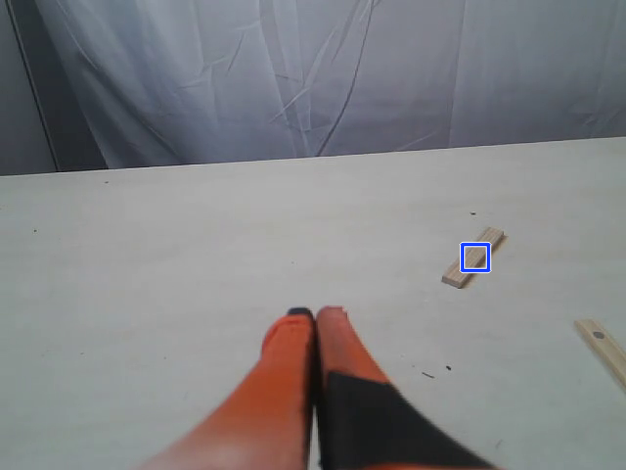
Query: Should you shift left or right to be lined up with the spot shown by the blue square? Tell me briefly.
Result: From what I can see, right.
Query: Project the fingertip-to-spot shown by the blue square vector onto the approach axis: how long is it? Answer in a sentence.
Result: That'd be 33.2 cm.
